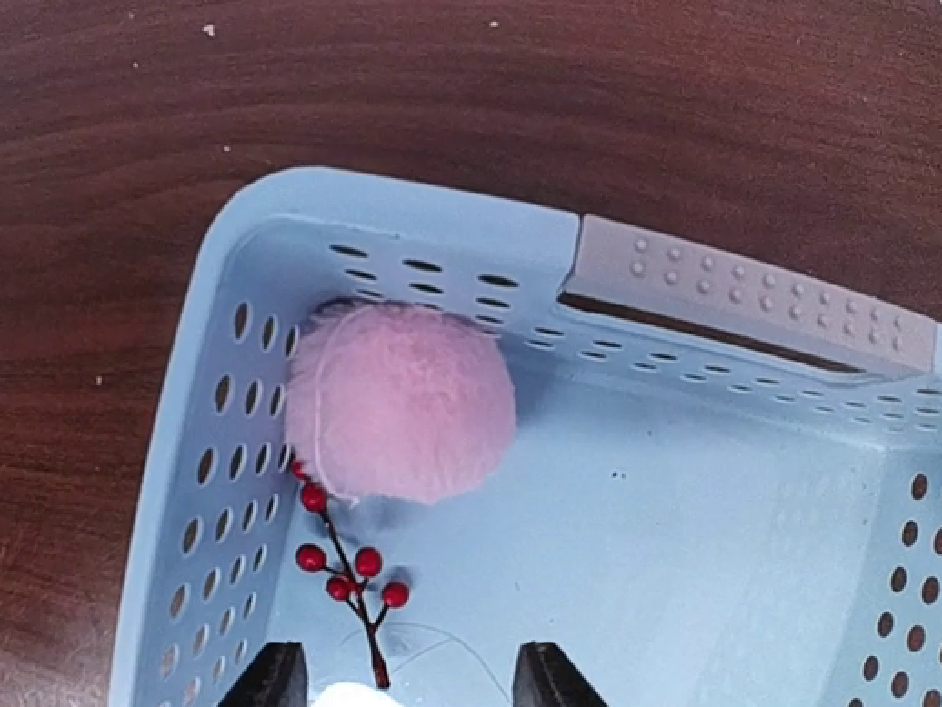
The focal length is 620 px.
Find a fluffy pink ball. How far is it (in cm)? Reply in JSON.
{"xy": [400, 404], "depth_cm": 13.7}
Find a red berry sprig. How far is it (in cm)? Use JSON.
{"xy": [348, 582], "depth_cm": 16.7}
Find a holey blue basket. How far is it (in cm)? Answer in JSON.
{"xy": [731, 522], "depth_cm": 16.6}
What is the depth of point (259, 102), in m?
0.200
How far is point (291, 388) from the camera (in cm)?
14.8
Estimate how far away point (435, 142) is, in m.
0.192
